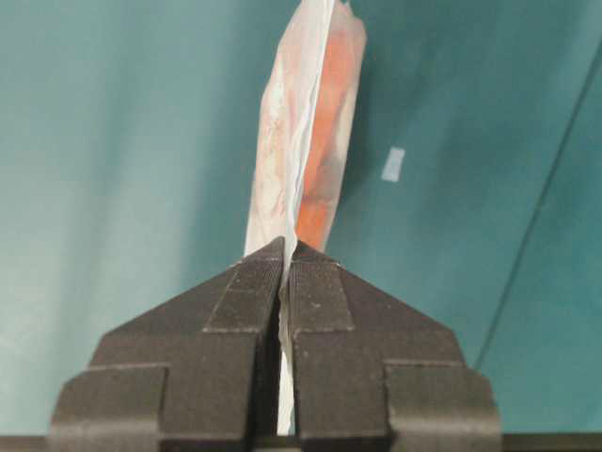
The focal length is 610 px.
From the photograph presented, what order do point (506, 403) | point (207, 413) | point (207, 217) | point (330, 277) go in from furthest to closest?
point (506, 403) > point (207, 217) > point (330, 277) > point (207, 413)

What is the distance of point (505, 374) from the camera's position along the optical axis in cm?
38.7

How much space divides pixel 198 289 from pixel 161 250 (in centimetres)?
24.4

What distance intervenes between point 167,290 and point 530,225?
21.4cm

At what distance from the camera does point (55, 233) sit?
34.1cm

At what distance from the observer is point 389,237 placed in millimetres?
353

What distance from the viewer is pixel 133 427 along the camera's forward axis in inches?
3.06

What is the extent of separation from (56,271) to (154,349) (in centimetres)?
28.9

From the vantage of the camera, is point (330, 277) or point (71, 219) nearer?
point (330, 277)

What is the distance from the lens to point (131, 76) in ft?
1.032

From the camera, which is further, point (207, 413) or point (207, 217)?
point (207, 217)

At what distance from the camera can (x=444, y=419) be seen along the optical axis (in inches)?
3.03

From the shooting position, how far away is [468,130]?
1.094ft

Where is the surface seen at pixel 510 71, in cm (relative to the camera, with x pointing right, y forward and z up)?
(11.3, 32.4, 8.7)

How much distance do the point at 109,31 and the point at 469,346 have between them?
0.274m

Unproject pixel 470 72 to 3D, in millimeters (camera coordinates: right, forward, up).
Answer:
(92, 323, 86)

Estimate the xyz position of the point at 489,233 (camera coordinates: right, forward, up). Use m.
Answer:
(0.112, 0.354, 0.001)

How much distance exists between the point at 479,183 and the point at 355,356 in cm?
28.1

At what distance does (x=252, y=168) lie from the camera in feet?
1.097

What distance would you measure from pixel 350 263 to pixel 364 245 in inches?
0.53

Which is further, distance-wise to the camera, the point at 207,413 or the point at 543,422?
the point at 543,422

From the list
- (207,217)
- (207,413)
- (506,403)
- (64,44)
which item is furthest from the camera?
(506,403)

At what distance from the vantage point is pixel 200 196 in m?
0.338
